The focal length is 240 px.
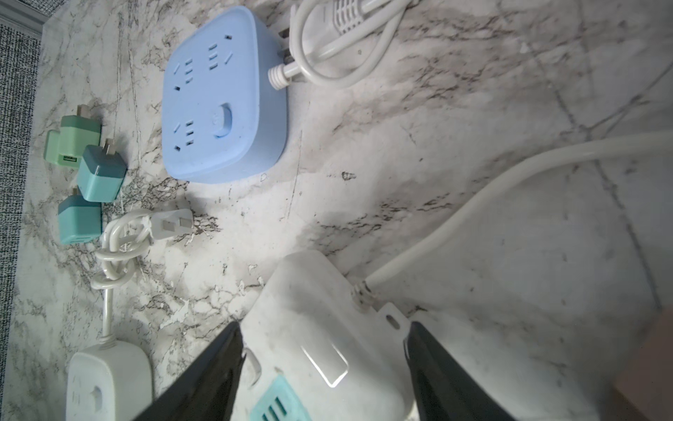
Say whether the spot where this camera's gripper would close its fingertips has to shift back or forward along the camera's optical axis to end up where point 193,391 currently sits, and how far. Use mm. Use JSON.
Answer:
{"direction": "back", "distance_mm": 33}

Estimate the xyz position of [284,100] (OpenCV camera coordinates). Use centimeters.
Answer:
(-2.9, -6.3, 15.3)

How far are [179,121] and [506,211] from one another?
19.9 centimetres

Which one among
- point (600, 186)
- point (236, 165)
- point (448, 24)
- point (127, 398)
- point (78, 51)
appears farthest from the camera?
point (78, 51)

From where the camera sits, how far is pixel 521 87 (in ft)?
0.33

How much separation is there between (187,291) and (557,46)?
0.881 feet

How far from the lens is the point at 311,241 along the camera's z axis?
144mm

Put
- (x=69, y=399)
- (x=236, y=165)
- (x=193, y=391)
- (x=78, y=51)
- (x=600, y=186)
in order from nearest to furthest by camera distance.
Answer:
(x=193, y=391)
(x=600, y=186)
(x=236, y=165)
(x=69, y=399)
(x=78, y=51)

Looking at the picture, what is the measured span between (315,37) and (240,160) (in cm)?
8.4

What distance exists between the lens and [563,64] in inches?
3.75

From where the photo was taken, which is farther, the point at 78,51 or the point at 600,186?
the point at 78,51

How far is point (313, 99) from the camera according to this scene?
0.15 meters

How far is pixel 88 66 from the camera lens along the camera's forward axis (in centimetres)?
33.7

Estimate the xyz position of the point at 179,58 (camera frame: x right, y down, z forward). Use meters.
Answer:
(-0.105, -0.096, 0.166)

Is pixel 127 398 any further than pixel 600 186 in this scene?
Yes

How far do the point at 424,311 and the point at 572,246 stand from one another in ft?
0.20

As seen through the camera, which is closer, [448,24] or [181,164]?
[448,24]

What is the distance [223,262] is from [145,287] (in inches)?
4.46

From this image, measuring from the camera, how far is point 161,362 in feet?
0.69

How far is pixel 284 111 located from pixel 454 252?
0.12 m

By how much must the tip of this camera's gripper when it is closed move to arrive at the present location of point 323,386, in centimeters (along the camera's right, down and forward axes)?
(-0.2, 1.7, -0.2)

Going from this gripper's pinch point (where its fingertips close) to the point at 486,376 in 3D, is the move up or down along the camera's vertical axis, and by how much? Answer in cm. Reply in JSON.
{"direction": "down", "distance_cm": 1.8}

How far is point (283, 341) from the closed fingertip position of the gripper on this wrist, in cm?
2.4

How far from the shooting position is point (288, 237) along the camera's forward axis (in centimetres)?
15.2

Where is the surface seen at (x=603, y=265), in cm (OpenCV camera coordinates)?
(10.2, 2.1, 8.7)

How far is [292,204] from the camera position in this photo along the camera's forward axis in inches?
5.97

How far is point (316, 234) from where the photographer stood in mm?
143
